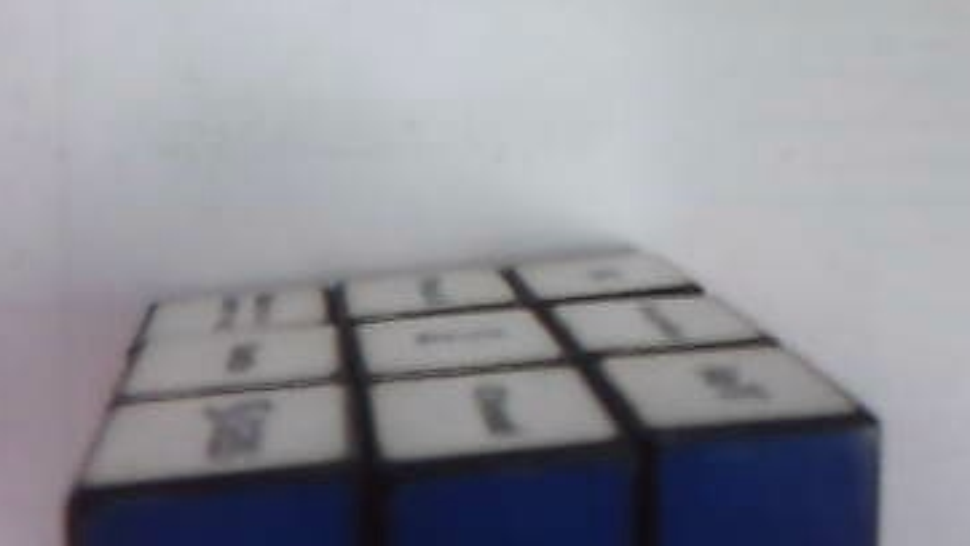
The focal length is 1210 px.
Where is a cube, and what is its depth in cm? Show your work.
Position in the image: (762, 456)
Edge pixels: (653, 513), (878, 482)
Span in the image = sqrt((878 - 653)^2 + (513 - 482)^2) = 227 px
Physical span ≈ 1.7 cm
Distance = focal length * physical span / span in the image = 1210 * 1.7 / 227 = 9.1 cm
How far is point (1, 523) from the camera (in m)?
0.127
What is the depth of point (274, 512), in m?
0.079
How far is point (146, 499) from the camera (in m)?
0.077
